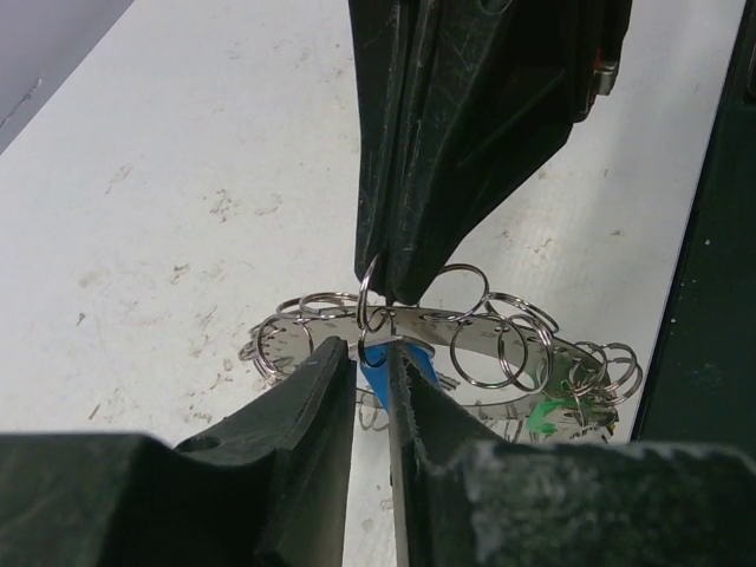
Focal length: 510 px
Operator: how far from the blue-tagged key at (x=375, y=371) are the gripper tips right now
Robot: 0.8cm
